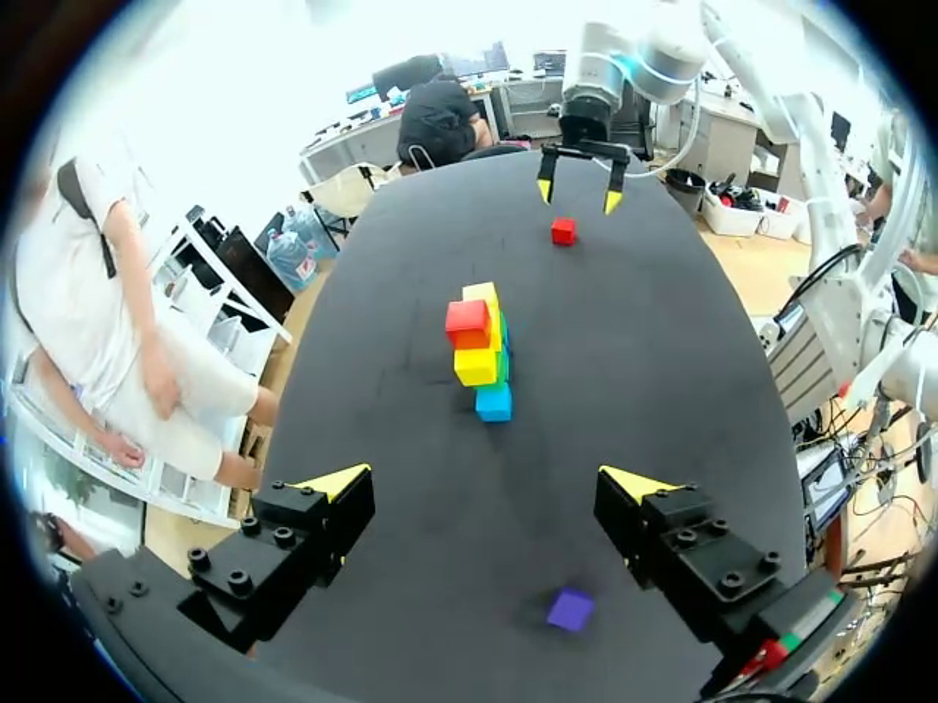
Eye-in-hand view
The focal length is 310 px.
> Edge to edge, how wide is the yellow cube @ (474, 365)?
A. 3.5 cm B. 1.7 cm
A
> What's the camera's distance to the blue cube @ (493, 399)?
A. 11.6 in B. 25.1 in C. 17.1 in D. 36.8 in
A
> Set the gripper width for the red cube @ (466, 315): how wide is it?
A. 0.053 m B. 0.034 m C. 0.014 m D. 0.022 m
B
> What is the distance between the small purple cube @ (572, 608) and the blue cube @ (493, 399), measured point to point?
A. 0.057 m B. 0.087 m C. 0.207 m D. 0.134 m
C
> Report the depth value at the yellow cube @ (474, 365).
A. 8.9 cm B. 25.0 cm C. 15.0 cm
B
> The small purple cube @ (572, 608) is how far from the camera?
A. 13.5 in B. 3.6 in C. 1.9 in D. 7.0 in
D
